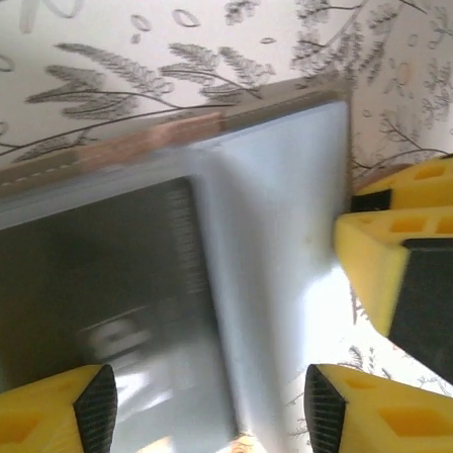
Could you tell me how far to the left or right the dark card near (108, 298) is from the fingers? 2.6 centimetres to the left
In the gripper frame, how far must I translate up or down so I'm aligned with the dark card near (108, 298)? 1.5 centimetres up
Need depth of the dark card near (108, 298) from the camera. 9.9 centimetres
